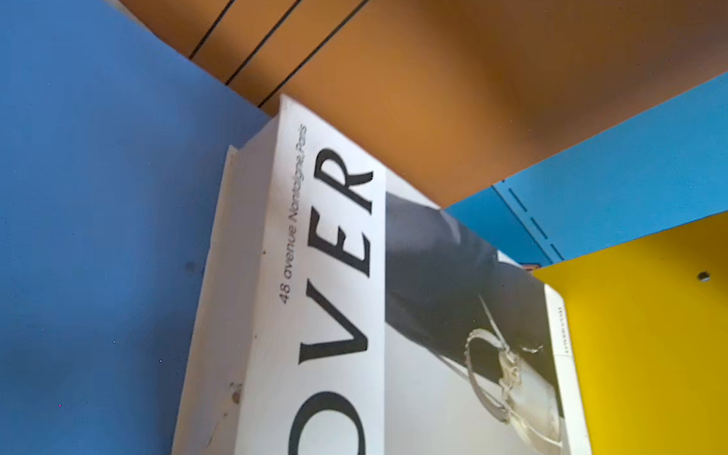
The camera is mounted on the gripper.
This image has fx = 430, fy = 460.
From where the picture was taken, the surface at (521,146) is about 41 centimeters away.
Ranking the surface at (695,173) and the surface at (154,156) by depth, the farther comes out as the surface at (695,173).
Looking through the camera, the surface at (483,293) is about 25 centimeters away.
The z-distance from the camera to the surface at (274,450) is 13 centimeters.
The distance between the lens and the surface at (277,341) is 14 centimeters.
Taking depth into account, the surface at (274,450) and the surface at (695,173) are 42 centimeters apart.
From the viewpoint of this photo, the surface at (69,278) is 13 centimeters away.
